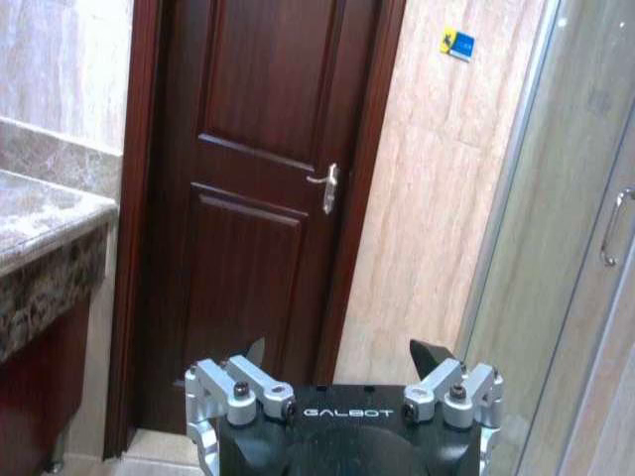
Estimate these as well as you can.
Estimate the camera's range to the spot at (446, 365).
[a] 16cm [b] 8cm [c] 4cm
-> [a] 16cm
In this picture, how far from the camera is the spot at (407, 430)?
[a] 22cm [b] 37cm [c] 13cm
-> [c] 13cm
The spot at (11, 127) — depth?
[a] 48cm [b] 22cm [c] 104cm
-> [c] 104cm
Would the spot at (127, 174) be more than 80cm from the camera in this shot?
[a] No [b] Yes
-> [b] Yes
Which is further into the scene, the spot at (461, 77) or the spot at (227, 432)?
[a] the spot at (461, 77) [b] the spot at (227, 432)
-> [a] the spot at (461, 77)
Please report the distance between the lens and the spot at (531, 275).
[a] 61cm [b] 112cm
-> [b] 112cm
